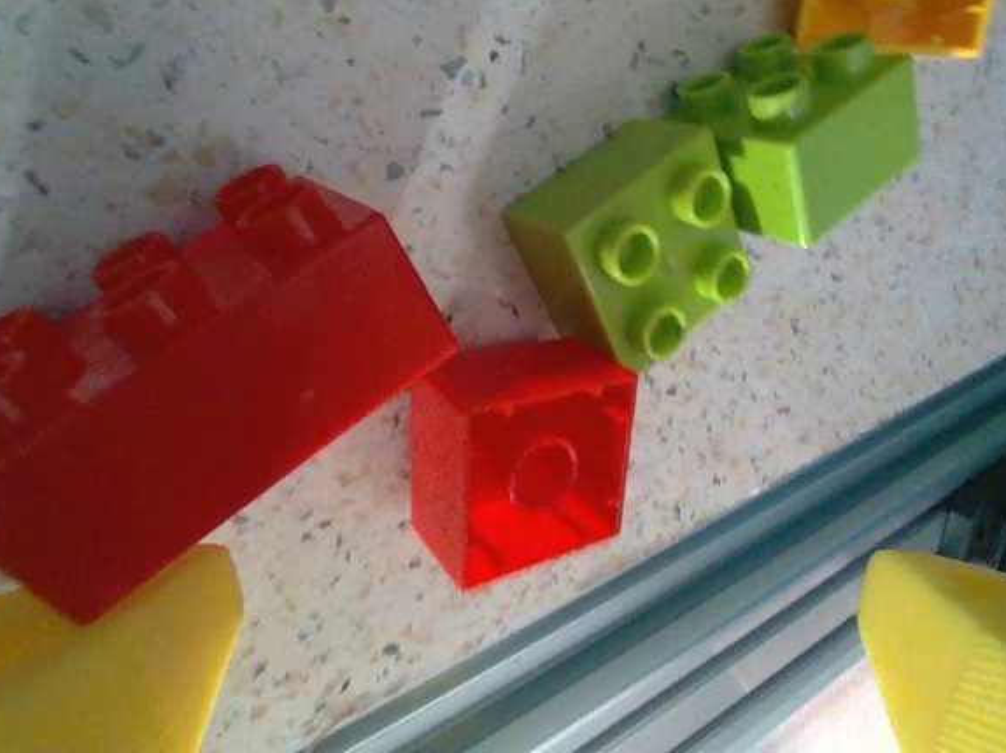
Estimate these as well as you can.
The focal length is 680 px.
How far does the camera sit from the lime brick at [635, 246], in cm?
The lime brick at [635, 246] is at a depth of 10.6 centimetres.
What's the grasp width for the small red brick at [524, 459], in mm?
Edge to edge, the small red brick at [524, 459] spans 36 millimetres.
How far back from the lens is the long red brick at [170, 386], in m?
The estimated depth of the long red brick at [170, 386] from the camera is 0.067 metres.
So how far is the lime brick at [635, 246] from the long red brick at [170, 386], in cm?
The lime brick at [635, 246] and the long red brick at [170, 386] are 6.7 centimetres apart.
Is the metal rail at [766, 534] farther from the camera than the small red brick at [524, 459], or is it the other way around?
Of the metal rail at [766, 534] and the small red brick at [524, 459], the one sitting further away is the metal rail.
